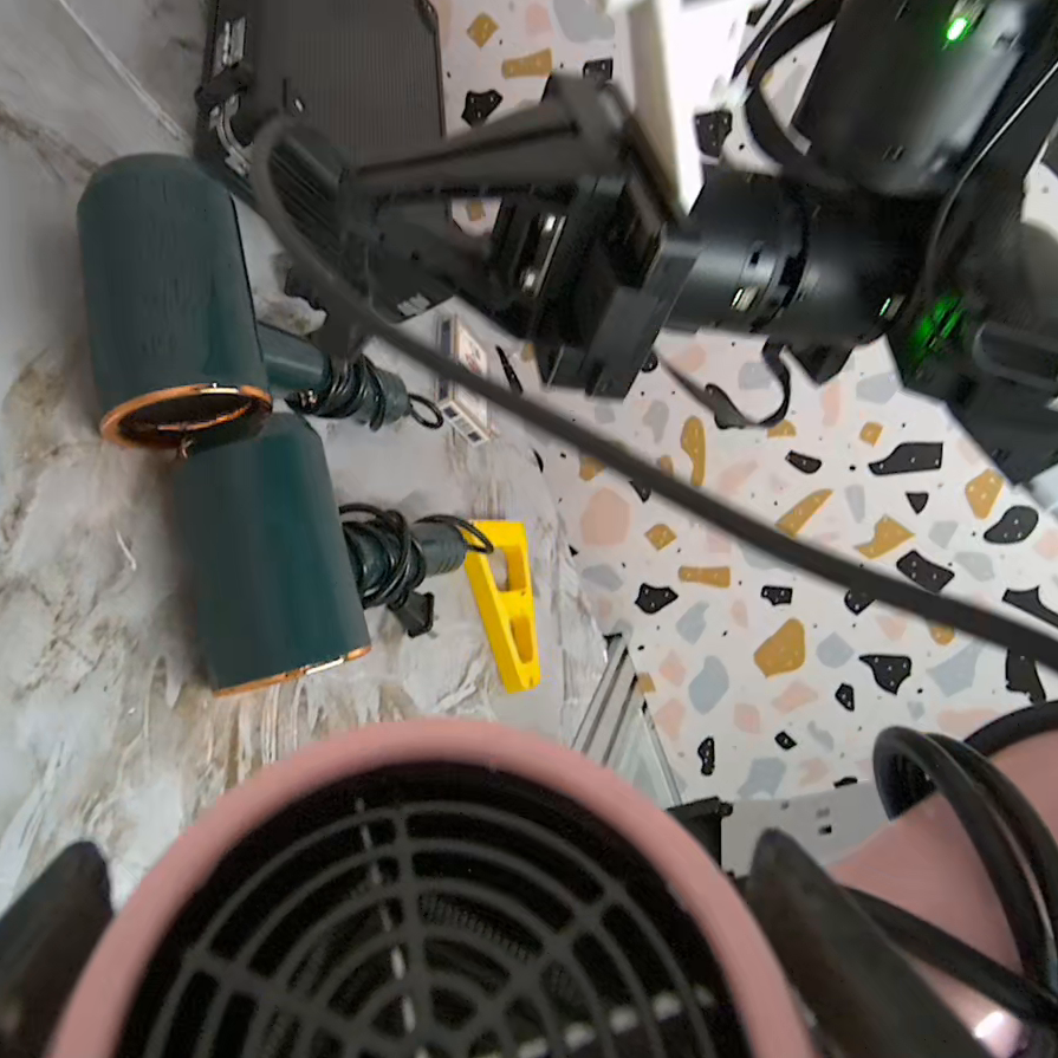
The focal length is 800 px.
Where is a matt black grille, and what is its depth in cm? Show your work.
Location: (432, 945)
Opposite edges: (166, 937), (698, 935)
Span in pixels = √((698 − 166)² + (937 − 935)²) = 532 px
True span ≈ 4.9 cm
Depth = focal length × true span / span in pixels = 800 × 4.9 / 532 = 7.4 cm
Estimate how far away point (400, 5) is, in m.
0.628
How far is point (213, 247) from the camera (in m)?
0.352
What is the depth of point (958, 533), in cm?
71.0
